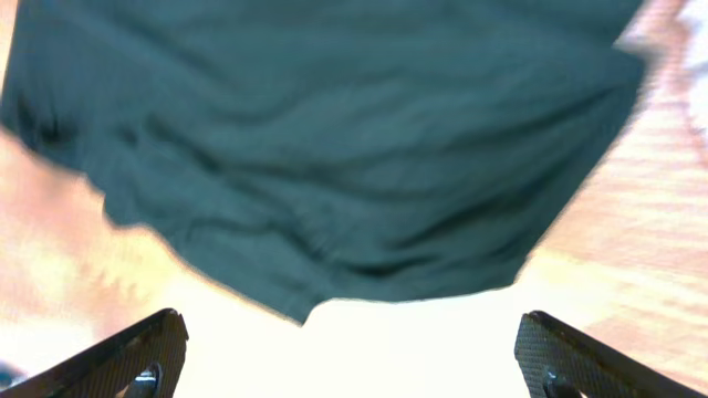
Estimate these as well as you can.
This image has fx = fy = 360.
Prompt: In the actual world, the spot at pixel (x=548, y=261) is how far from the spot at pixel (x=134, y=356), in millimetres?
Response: 287 millimetres

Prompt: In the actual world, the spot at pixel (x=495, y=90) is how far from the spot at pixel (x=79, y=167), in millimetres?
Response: 508 millimetres

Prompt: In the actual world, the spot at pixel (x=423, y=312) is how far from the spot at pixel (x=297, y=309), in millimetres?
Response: 135 millimetres

